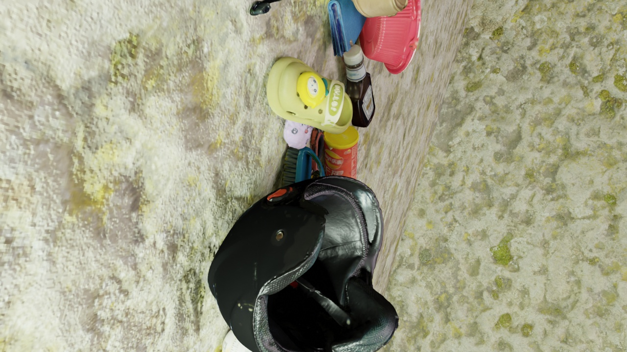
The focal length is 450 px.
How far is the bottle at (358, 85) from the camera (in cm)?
91.8
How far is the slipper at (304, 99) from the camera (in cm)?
67.6
